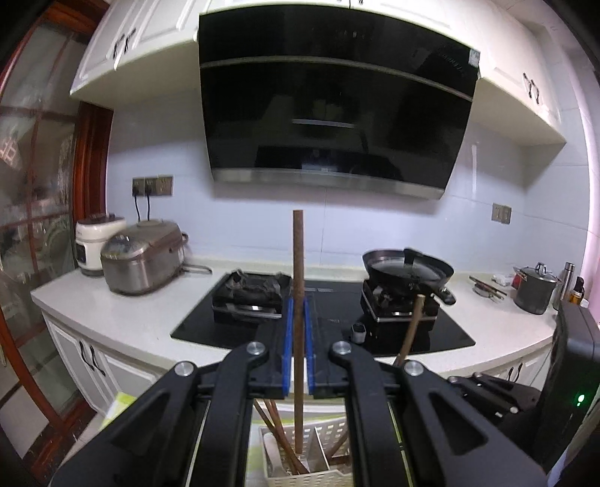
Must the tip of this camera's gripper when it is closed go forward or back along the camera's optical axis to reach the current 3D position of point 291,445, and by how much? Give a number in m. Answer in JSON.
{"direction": "forward", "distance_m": 0.103}

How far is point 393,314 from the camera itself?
60.6cm

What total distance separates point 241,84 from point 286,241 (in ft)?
2.036

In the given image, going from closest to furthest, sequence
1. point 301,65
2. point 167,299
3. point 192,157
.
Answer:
point 301,65 < point 167,299 < point 192,157

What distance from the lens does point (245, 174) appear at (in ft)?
2.607

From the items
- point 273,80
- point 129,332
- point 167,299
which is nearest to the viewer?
point 129,332

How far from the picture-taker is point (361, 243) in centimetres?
93.9

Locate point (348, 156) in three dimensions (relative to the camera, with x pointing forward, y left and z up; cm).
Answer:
(72.2, -16.6, 30.5)

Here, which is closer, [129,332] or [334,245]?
[129,332]

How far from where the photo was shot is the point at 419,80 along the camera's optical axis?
1.628 feet

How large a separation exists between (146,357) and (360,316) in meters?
0.577

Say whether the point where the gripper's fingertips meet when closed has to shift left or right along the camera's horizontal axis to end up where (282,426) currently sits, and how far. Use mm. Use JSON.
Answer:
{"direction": "left", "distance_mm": 22}

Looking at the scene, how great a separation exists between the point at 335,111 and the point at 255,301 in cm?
60.8

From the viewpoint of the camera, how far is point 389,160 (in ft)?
2.354

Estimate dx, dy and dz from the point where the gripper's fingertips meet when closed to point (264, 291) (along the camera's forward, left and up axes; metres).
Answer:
(0.510, 0.096, -0.090)

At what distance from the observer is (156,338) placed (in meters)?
0.446

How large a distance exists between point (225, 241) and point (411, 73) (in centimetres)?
94.4

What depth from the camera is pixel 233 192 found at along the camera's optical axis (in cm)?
90.3

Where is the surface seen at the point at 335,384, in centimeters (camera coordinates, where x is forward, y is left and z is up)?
(6.6, -1.2, -4.6)

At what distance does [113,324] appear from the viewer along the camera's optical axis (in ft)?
1.484

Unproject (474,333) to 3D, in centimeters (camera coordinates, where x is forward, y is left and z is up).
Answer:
(50.7, -52.2, -25.7)

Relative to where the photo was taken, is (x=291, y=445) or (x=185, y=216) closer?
(x=291, y=445)

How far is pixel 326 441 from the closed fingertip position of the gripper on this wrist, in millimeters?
301

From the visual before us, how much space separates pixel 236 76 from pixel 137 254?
0.623 m

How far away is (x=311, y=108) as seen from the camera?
2.021 feet

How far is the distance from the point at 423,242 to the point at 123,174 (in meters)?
1.502

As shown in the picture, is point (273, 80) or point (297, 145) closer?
point (273, 80)
